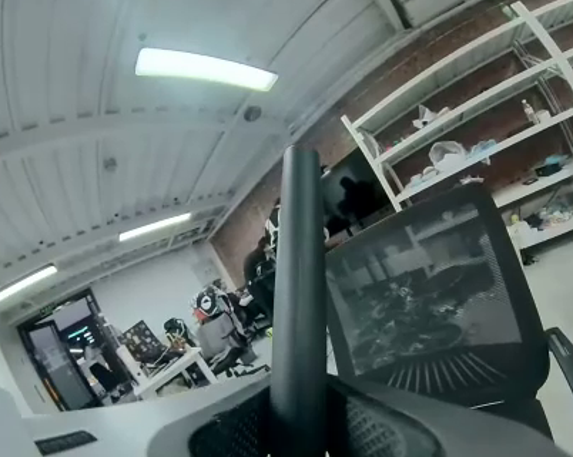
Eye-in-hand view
point (348, 365) observed depth ... 48 cm
point (218, 224)/point (408, 346) closer to camera ... Point (408, 346)
point (247, 232) depth (from camera) ... 467 cm
point (418, 285) camera range ... 44 cm
